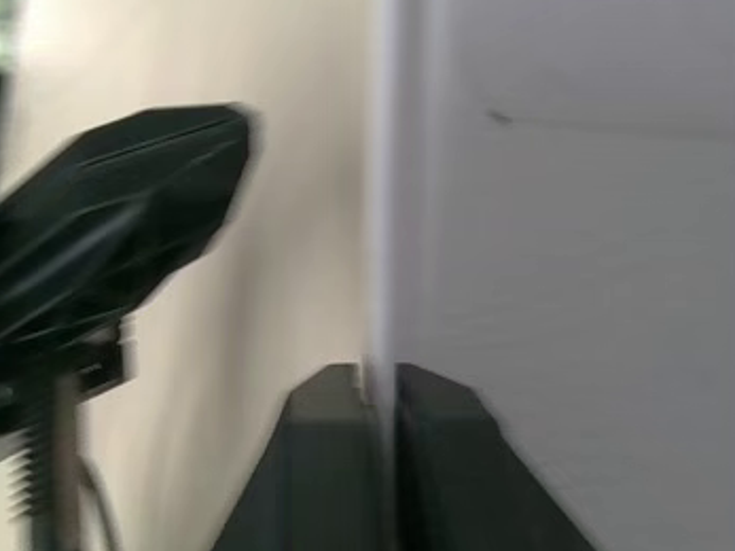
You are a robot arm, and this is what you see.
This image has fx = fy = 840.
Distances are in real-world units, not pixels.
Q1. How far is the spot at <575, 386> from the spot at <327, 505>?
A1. 1.8 inches.

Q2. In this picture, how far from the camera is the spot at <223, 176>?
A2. 5.4 inches.

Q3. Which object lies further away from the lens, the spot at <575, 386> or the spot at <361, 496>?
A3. The spot at <575, 386>.

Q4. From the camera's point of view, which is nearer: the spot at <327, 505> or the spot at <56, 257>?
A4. The spot at <327, 505>.

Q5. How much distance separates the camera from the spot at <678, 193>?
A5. 4.5 inches.

